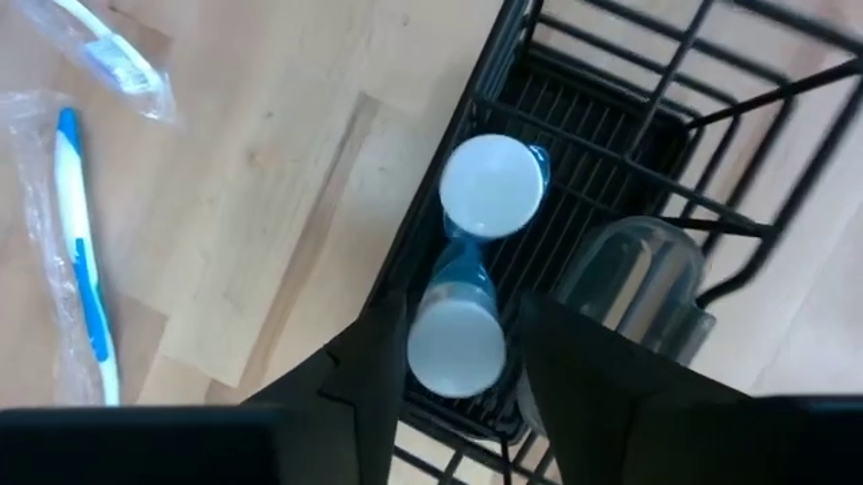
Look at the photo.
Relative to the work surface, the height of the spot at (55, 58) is 0.0 inches.
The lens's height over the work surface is 7.8 inches.
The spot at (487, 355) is 4.0 inches above the work surface.
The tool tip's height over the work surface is 3.6 inches.
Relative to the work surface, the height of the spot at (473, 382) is 4.0 inches.
